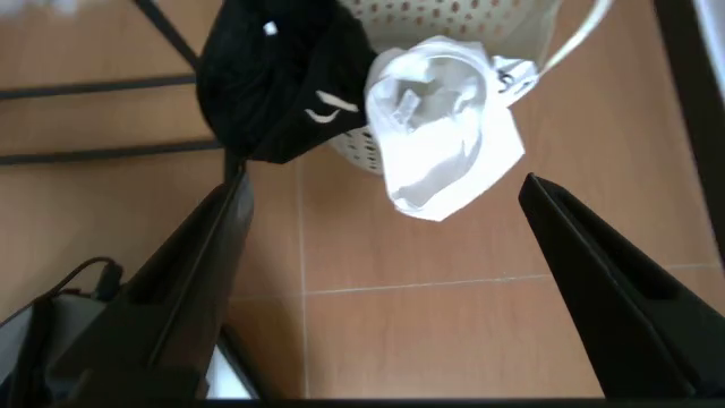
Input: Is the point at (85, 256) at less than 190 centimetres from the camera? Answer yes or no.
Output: yes
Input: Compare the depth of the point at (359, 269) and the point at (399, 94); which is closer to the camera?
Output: It looks like the point at (399, 94) is nearer.
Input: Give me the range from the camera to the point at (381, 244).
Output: About 74.6 centimetres.
